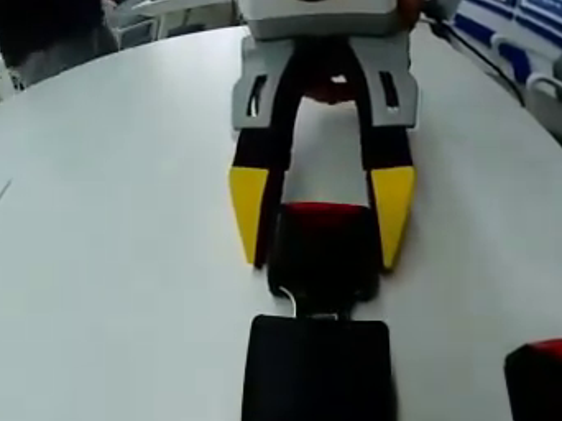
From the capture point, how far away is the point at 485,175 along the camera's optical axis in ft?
0.738

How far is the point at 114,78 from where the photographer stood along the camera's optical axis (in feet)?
1.522

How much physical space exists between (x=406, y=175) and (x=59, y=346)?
0.639 ft

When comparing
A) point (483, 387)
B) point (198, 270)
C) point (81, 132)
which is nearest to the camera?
point (483, 387)

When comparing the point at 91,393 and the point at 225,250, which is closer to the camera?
the point at 91,393

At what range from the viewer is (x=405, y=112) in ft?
0.533

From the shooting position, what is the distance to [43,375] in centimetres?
13.5

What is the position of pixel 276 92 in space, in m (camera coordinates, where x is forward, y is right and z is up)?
(0.181, -0.003, 0.064)

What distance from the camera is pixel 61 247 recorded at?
0.201 metres

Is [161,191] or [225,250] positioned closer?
[225,250]

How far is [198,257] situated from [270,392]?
0.101 m

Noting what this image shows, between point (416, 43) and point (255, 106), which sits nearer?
point (255, 106)

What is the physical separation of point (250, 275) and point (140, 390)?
0.254ft

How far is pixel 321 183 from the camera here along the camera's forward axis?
220 millimetres

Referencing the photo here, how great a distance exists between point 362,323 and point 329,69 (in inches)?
6.33

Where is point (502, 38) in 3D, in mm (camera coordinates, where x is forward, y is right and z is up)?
(1168, 910, 818)

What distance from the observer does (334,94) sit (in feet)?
0.752

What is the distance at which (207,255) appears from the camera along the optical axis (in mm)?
183

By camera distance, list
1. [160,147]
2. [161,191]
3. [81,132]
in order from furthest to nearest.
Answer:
[81,132] > [160,147] > [161,191]

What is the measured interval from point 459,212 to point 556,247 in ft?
0.236

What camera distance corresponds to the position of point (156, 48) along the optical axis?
561 mm

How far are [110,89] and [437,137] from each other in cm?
40.7

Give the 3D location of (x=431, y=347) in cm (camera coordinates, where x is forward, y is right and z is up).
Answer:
(13.4, 6.7, -5.8)
